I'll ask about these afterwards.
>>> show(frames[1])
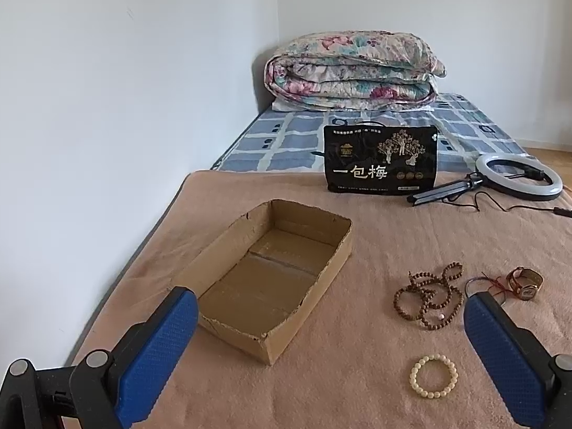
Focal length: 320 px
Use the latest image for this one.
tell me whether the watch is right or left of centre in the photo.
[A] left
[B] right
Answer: B
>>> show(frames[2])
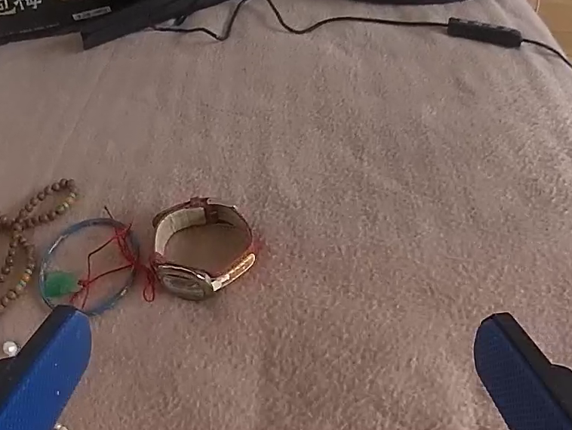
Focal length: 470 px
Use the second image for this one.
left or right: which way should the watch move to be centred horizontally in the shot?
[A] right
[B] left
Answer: A
